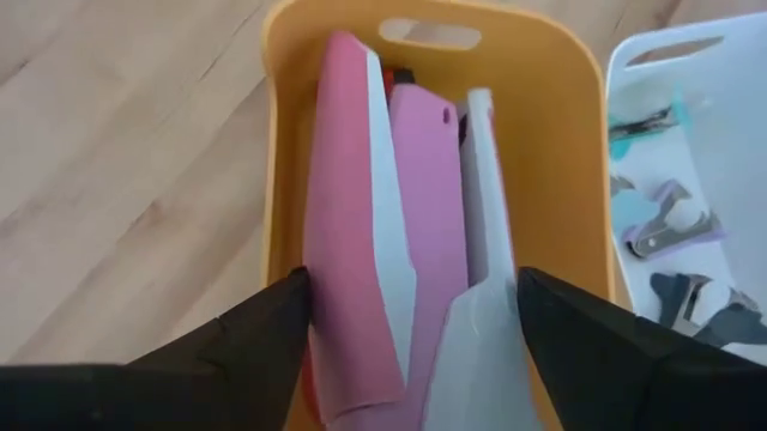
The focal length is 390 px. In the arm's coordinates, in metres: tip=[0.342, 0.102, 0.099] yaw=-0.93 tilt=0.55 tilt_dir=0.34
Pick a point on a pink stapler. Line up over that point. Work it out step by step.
Pink stapler: pixel (358, 240)
Where the gripper would land: (417, 283)
Error right in the picture ≈ -0.017 m
Error up in the picture ≈ 0.012 m
Picture right, in the arm's axes = (cos(yaw), sin(yaw)) = (cos(-0.93), sin(-0.93)) = (0.598, -0.802)
Picture up, in the arm's axes = (-sin(yaw), cos(yaw)) = (0.802, 0.598)
Move = error right · picture right + error up · picture up = -0.017 · (0.598, -0.802) + 0.012 · (0.802, 0.598) = (-0.001, 0.021) m
Target = tip + move = (0.342, 0.102) + (-0.001, 0.021) = (0.341, 0.123) m
Length of the move = √((-0.001)² + 0.021²) = 0.021 m
Already lined up (within 0.02 m)? 0.021 ≥ 0.02, so no
